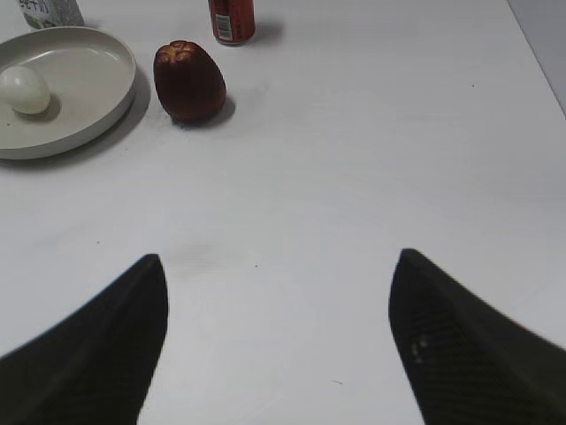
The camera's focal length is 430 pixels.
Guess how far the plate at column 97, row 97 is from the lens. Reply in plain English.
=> Estimated at 0.478 m.
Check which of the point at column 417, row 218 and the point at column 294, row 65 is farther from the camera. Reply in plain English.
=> It's the point at column 294, row 65.
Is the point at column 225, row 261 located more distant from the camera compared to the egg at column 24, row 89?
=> no
